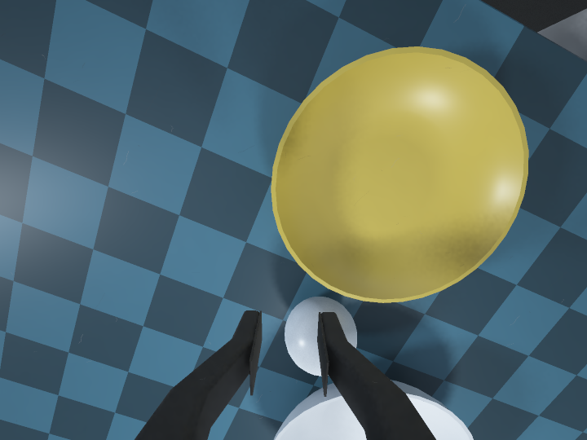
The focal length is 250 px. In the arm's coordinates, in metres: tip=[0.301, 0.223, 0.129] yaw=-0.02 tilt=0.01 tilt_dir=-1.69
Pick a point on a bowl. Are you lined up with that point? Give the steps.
Bowl: at (399, 174)
Going straight down, the gripper lands at: (291, 257)
Gap right in the picture ≈ 0.081 m
Gap up in the picture ≈ 0.071 m
Picture right, in the arm's axes = (cos(yaw), sin(yaw)) = (cos(-0.02), sin(-0.02)) = (1.000, -0.020)
Picture up, in the arm's axes = (-sin(yaw), cos(yaw)) = (0.020, 1.000)
Move = gap right × picture right + gap up × picture up = 0.081 × (1.000, -0.020) + 0.071 × (0.020, 1.000) = (0.082, 0.069) m
Goal = tip + move = (0.301, 0.223) + (0.082, 0.069) = (0.383, 0.292) m
Length of the move = √(0.082² + 0.069²) = 0.107 m
Lined up (within 0.02 m)? 0.107 ≥ 0.02, so no
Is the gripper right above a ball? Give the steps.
Ball: at (307, 329)
Going straight down, the gripper lands at: (291, 257)
Gap right in the picture ≈ 0.013 m
Gap up in the picture ≈ -0.034 m
Picture right, in the arm's axes = (cos(yaw), sin(yaw)) = (cos(-0.02), sin(-0.02)) = (1.000, -0.020)
Picture up, in the arm's axes = (-sin(yaw), cos(yaw)) = (0.020, 1.000)
Move = gap right × picture right + gap up × picture up = 0.013 × (1.000, -0.020) + (-0.034) × (0.020, 1.000) = (0.012, -0.034) m
Goal = tip + move = (0.301, 0.223) + (0.012, -0.034) = (0.313, 0.189) m
Length of the move = √(0.012² + (-0.034)²) = 0.036 m
Lined up (within 0.02 m)? 0.036 ≥ 0.02, so no
